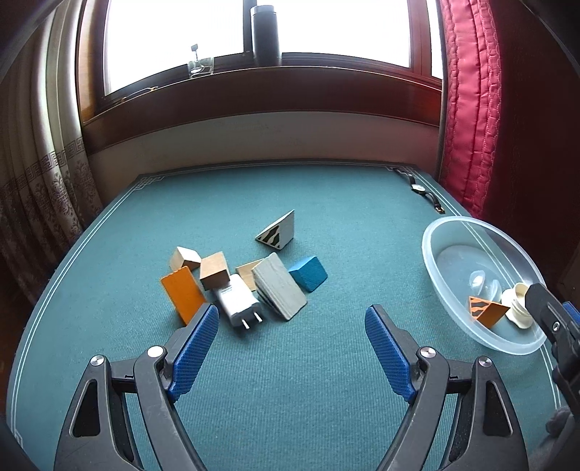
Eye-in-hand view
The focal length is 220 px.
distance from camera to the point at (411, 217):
32.2 centimetres
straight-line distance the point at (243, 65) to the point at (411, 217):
51.1 centimetres
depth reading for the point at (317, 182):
41.3 centimetres
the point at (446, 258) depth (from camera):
24.7 centimetres
